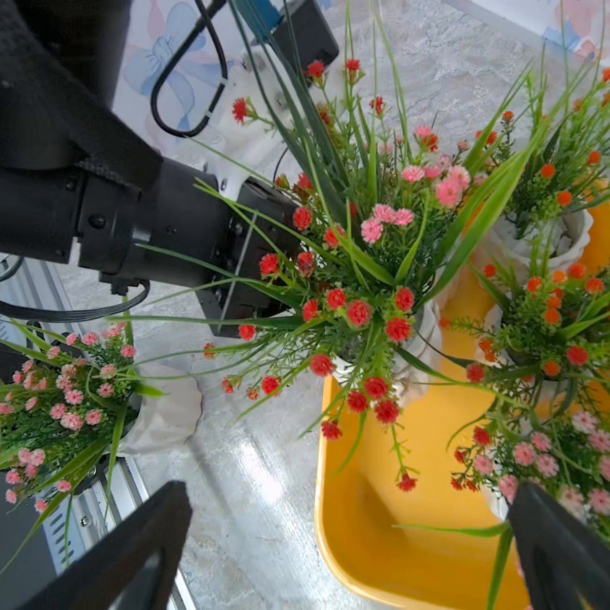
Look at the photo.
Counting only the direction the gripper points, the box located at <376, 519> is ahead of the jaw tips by 147mm.
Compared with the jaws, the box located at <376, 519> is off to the right.
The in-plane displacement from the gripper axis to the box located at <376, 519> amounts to 19mm right and 232mm down.
